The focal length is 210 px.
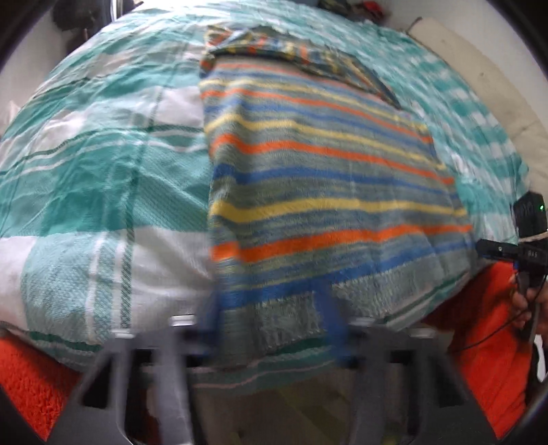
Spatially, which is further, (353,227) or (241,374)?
(353,227)

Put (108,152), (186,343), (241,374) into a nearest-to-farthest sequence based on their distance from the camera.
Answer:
1. (186,343)
2. (241,374)
3. (108,152)

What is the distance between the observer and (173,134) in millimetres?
144

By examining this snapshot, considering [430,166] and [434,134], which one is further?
[434,134]

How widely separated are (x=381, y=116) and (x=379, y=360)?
306 mm

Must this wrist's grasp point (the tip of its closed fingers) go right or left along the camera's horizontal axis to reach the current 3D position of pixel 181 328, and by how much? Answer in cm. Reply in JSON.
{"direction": "left", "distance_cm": 3.5}

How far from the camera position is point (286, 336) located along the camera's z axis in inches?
4.19

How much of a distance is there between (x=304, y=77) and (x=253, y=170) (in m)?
0.195

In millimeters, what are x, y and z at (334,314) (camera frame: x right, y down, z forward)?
(28, 39, 85)

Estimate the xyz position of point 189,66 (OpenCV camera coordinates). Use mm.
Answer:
(-109, -210, 204)

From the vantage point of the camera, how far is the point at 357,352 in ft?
0.197

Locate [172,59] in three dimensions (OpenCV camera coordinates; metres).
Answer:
(-0.141, -0.237, 0.204)

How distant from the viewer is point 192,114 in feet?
0.520

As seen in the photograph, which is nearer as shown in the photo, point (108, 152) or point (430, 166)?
point (108, 152)

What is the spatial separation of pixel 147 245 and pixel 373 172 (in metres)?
0.193

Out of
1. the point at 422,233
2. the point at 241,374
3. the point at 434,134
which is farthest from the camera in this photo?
the point at 434,134

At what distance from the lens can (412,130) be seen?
0.875ft

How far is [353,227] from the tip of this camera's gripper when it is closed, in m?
0.070

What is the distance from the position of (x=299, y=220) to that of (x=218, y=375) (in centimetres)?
10.5

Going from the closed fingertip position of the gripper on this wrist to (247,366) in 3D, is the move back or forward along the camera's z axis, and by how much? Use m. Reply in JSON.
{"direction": "back", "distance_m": 0.032}

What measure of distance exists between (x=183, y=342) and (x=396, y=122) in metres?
0.356

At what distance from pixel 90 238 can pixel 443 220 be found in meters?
0.330

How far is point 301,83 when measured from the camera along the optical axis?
218mm

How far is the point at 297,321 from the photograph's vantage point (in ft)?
0.365

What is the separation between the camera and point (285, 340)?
10.5cm

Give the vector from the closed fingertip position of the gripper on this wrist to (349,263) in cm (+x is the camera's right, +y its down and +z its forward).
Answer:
(5.1, -1.0, 0.1)

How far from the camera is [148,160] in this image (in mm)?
127
